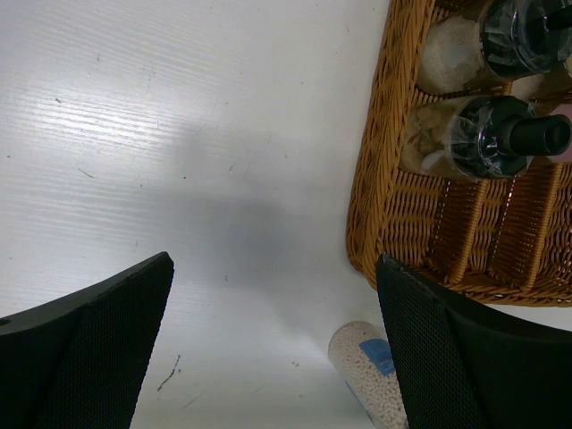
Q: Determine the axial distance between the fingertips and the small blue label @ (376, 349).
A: 0.031 meters
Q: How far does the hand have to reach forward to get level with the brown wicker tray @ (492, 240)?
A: 0.149 meters
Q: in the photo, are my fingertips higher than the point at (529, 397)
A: yes
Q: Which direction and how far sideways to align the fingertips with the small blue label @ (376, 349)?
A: 0.090 meters right
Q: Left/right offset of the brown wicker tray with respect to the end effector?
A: 0.236 meters right
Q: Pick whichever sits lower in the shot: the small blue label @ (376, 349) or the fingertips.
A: the small blue label @ (376, 349)
